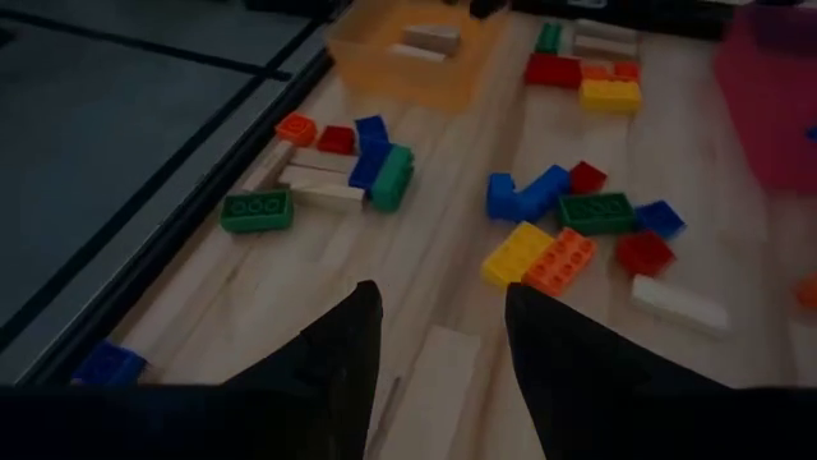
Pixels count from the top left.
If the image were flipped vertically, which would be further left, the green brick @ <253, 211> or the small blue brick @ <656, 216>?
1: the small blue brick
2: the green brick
2
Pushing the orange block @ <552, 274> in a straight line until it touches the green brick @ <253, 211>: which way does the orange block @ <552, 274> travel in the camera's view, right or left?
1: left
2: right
1
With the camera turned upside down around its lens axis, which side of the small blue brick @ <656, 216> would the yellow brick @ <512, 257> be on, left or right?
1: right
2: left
1
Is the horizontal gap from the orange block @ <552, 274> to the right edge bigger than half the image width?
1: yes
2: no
2
